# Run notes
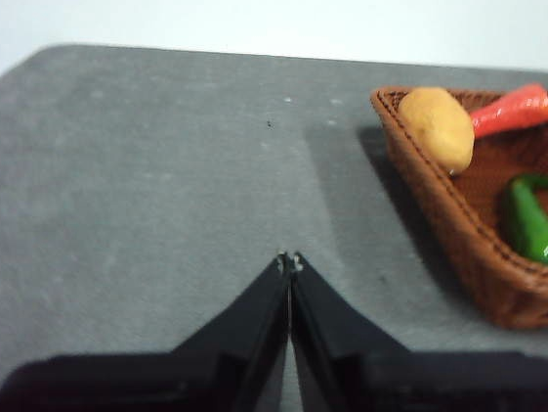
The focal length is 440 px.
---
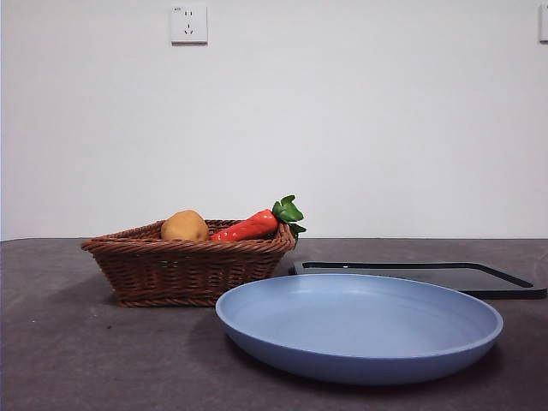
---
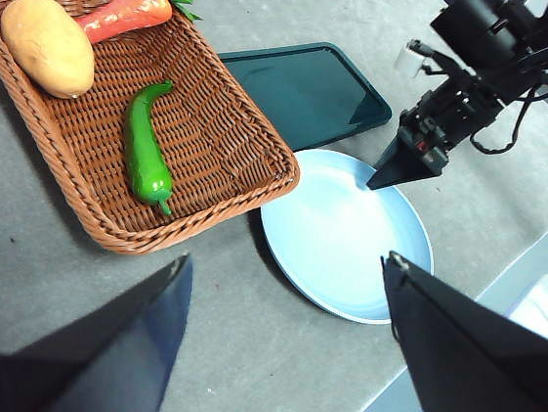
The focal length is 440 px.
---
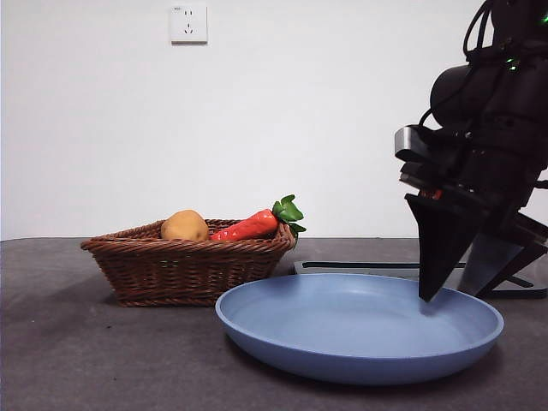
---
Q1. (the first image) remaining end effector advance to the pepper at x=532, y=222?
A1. The gripper's remaining advance to be level with the pepper at x=532, y=222 is 0.165 m.

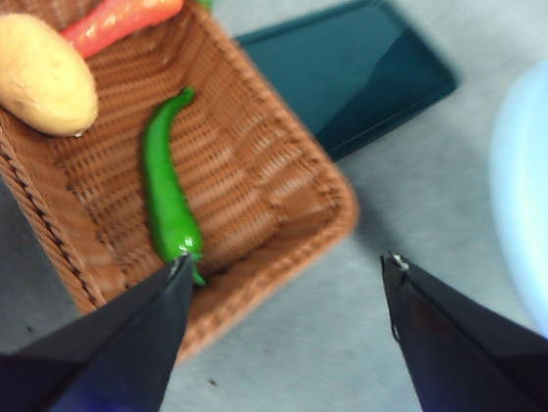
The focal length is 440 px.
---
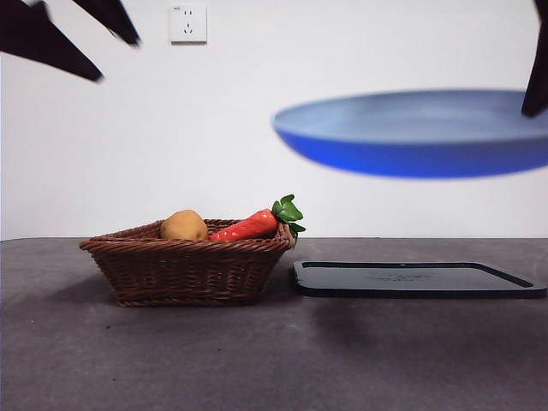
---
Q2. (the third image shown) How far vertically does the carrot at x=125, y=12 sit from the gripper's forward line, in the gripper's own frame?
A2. Seen from the wrist camera, the carrot at x=125, y=12 sits off the gripper axis vertically, at 0.071 m up.

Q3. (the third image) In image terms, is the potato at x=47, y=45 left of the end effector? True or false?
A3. True

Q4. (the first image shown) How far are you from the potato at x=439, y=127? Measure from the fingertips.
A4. The separation between the fingertips and the potato at x=439, y=127 measures 0.287 m.

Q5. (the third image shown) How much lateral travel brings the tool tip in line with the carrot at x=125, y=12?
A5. The lateral move that lines the hand up with the carrot at x=125, y=12 is 0.161 m left.

